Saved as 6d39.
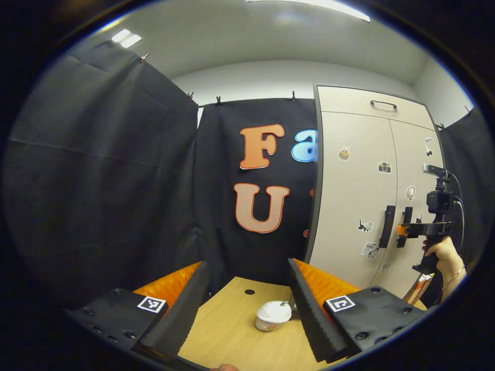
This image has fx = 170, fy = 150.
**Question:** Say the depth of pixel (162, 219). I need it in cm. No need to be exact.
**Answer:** Around 77 centimeters.

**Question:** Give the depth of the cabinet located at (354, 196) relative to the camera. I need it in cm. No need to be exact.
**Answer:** Around 40 centimeters.

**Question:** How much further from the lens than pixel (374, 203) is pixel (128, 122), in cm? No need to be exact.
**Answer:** Around 16 centimeters.

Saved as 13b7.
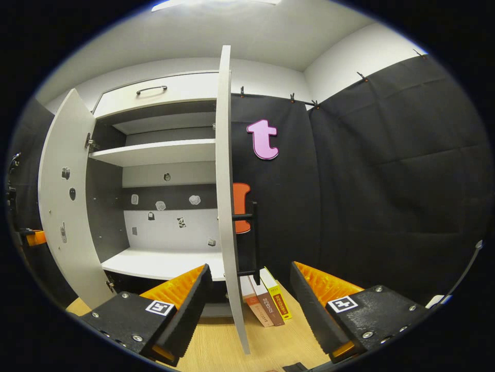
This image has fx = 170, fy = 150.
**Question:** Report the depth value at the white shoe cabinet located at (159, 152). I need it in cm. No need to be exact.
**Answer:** Around 45 centimeters.

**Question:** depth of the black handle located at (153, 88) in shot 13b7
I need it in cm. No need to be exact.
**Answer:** Around 36 centimeters.

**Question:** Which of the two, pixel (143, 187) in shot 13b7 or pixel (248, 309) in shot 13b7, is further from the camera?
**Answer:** Pixel (143, 187) in shot 13b7.

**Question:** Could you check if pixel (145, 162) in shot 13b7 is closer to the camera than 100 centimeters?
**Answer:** Yep.

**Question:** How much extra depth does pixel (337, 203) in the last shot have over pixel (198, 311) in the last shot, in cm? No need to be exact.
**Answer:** Around 78 centimeters.

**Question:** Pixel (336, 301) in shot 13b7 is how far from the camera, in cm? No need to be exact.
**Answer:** Around 6 centimeters.

